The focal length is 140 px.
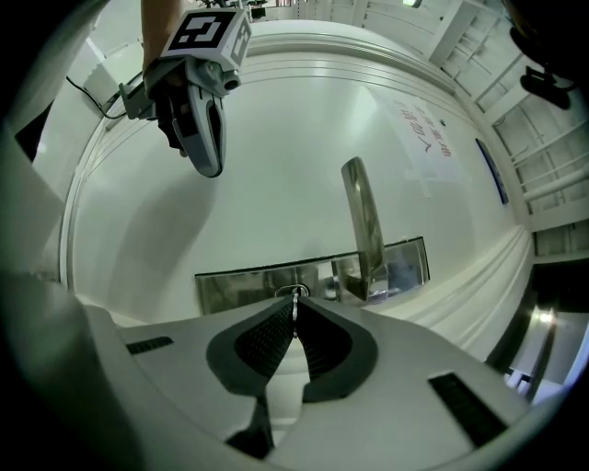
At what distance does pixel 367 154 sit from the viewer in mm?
200

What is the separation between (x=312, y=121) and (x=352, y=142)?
80mm

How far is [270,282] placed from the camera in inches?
6.10

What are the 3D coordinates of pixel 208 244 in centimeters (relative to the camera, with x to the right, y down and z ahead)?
(-12.2, 1.7, 17.4)

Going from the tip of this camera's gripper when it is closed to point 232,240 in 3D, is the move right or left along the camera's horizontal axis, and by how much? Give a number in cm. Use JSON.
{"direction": "left", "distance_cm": 7.9}

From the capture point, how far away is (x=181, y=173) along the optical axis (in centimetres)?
19.4

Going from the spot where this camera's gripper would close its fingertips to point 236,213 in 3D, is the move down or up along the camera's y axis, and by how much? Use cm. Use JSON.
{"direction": "up", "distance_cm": 7.8}

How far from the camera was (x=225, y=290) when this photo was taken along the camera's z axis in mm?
154

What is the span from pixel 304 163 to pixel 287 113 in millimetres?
124

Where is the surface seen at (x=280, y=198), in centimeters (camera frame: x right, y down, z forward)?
(-2.3, -4.6, 18.5)

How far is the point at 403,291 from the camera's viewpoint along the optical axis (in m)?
0.155

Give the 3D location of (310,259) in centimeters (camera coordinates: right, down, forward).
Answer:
(1.7, 3.5, 17.0)

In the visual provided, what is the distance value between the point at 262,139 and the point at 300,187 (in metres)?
0.111

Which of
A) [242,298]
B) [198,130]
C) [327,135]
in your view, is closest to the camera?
[198,130]

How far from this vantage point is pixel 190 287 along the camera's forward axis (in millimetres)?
162

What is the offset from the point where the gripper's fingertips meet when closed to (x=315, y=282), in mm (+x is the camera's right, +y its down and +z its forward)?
(28, 6, 48)

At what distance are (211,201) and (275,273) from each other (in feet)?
0.465

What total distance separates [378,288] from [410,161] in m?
0.251

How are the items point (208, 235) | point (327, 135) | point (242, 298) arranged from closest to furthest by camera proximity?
point (242, 298)
point (208, 235)
point (327, 135)

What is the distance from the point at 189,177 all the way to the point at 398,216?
344mm

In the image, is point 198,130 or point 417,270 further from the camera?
point 417,270

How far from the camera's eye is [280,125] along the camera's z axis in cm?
20.9

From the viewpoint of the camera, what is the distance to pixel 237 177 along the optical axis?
0.628 feet

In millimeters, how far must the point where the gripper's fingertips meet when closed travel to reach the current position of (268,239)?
86

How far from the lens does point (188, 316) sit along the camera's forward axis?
15.3 centimetres

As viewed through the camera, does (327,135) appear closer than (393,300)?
No
